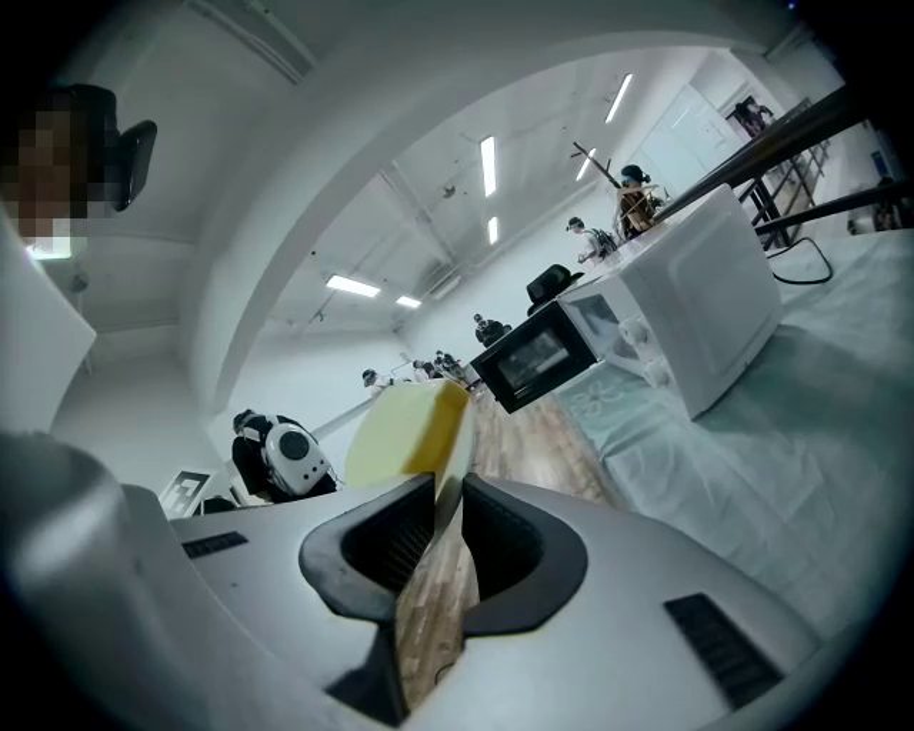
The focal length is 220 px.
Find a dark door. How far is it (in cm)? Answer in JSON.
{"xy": [541, 359], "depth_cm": 67.0}
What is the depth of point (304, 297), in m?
3.040
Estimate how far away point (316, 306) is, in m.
3.391
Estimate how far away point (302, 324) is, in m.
3.276
